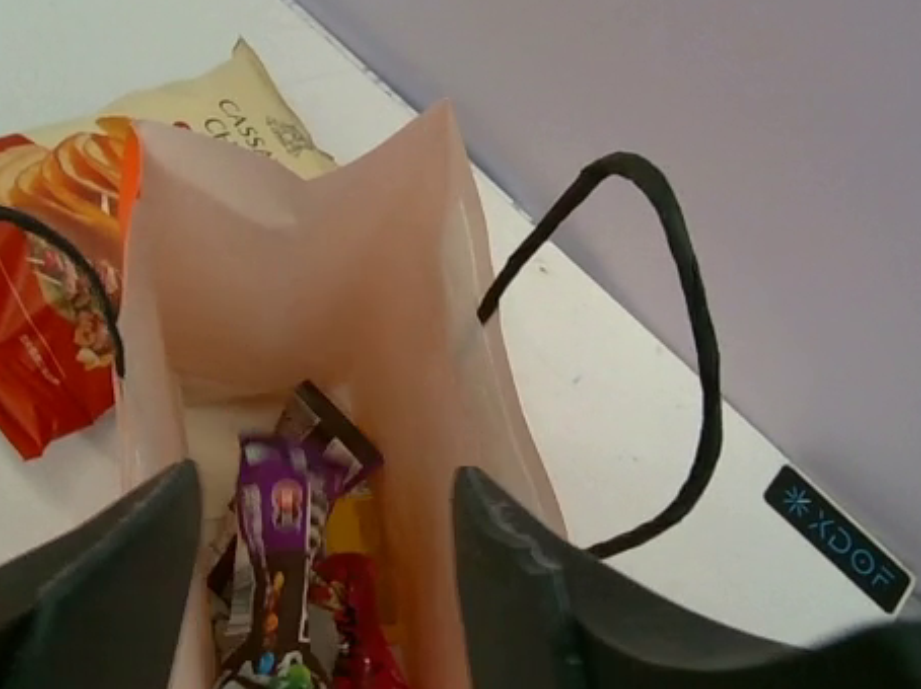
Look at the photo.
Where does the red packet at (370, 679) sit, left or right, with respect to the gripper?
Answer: right
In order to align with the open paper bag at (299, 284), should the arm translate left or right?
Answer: left
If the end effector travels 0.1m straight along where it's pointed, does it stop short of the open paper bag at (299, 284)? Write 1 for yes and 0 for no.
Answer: 1
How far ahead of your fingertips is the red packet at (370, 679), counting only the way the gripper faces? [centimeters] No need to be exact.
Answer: 6cm
